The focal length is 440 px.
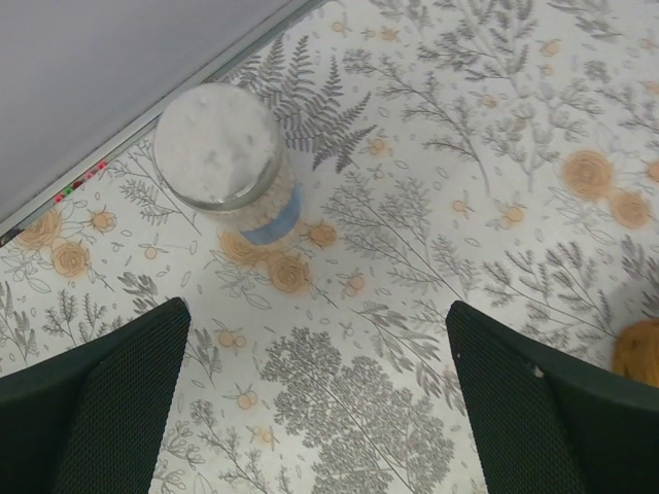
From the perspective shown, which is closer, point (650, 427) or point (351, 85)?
point (650, 427)

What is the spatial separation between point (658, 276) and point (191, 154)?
342 mm

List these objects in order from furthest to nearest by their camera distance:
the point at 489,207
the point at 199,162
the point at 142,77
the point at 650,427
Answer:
the point at 142,77 → the point at 489,207 → the point at 199,162 → the point at 650,427

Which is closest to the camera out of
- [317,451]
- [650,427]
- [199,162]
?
[650,427]

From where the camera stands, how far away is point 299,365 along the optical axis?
0.327 m

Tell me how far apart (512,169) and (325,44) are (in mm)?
180

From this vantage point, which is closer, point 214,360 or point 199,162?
point 199,162

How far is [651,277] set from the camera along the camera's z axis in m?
0.330

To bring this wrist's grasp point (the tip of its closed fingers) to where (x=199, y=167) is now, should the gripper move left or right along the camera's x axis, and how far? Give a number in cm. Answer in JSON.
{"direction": "left", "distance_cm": 5.4}

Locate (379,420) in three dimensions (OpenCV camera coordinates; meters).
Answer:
(0.036, 0.126, 0.320)

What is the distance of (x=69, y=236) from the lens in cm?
34.5

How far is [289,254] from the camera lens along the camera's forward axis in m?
0.339

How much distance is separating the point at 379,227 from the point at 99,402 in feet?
0.886

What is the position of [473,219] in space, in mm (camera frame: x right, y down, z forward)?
(110, -21, 339)

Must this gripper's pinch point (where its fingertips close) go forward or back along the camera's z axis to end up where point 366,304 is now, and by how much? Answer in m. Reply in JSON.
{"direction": "forward", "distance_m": 0.183}

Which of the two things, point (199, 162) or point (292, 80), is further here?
point (292, 80)

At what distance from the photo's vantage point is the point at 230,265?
1.111 feet

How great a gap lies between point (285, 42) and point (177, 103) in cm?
19.6

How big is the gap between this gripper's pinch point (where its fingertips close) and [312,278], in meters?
0.187

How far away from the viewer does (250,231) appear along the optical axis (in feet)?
0.819

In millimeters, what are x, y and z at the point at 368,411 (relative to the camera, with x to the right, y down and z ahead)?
(28, 120, 321)

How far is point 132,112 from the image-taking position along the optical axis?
401 mm

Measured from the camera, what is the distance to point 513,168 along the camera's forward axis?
0.344 m

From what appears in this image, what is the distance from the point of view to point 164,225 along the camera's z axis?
344 mm

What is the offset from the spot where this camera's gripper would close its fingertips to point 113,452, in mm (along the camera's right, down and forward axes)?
(-43, 24, -55)

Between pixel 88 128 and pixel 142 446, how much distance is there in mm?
345

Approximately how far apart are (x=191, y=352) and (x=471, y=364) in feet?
0.837
